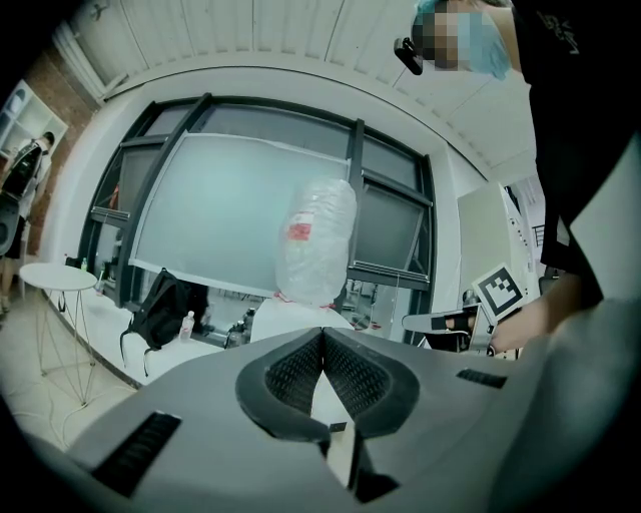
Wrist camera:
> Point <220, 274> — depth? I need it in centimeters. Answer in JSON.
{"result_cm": 97.5}
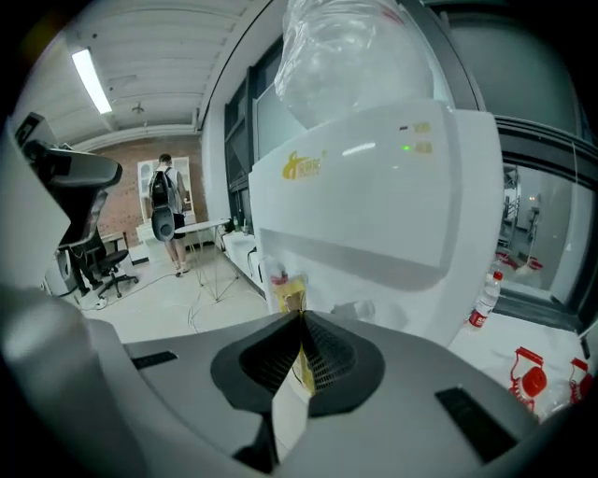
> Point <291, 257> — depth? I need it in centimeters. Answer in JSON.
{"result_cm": 24.0}
